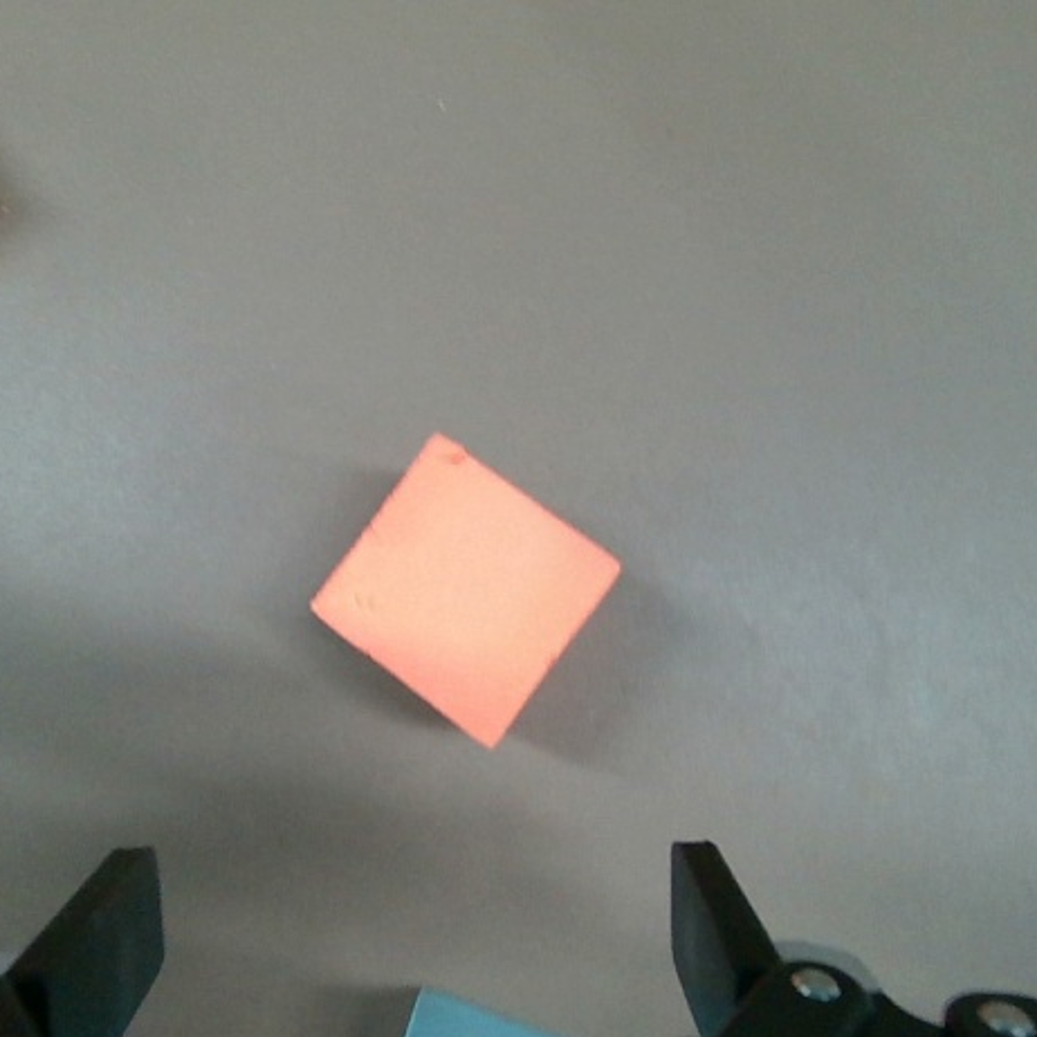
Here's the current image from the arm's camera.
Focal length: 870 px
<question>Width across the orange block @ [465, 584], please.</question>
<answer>approx. 63 mm</answer>
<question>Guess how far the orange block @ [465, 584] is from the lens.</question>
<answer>approx. 235 mm</answer>
